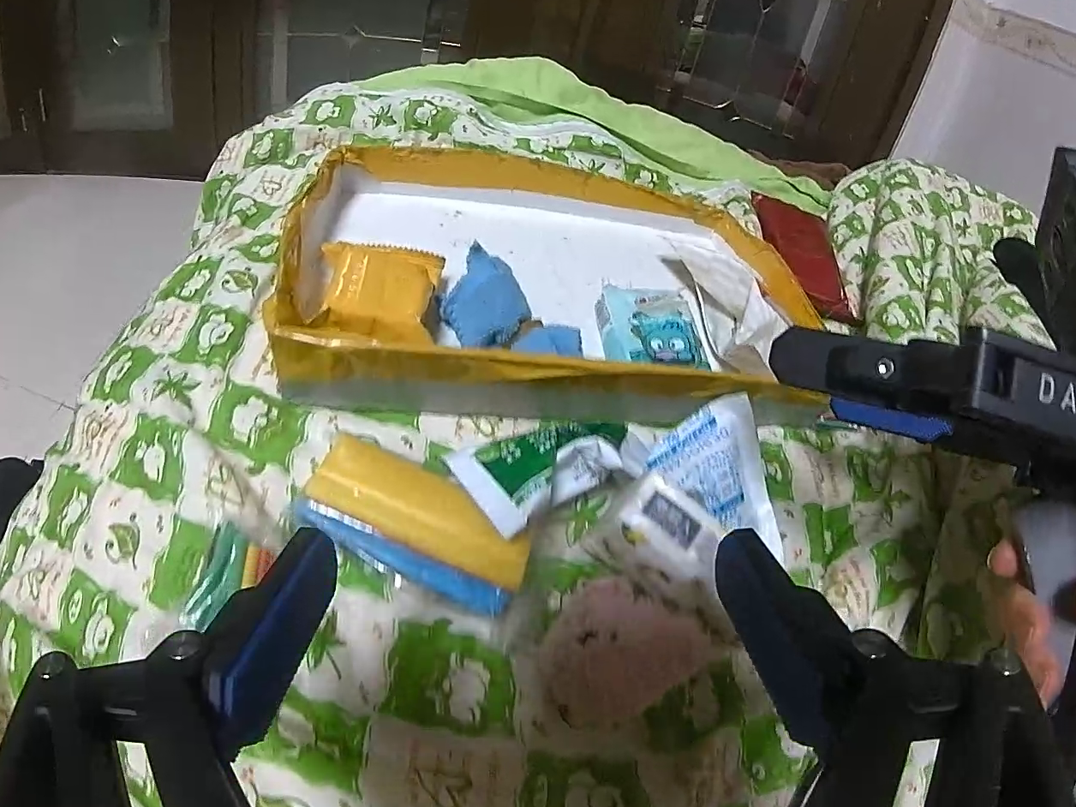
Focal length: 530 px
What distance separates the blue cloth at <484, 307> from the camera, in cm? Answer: Maybe 23.5 centimeters.
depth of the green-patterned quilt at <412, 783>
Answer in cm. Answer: Roughly 12.6 centimeters.
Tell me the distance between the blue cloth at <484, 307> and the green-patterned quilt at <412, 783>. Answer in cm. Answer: approx 19.3 centimeters
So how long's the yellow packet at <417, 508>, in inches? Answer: Estimated 3.1 inches.
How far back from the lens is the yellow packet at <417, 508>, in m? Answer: 0.175 meters from the camera.
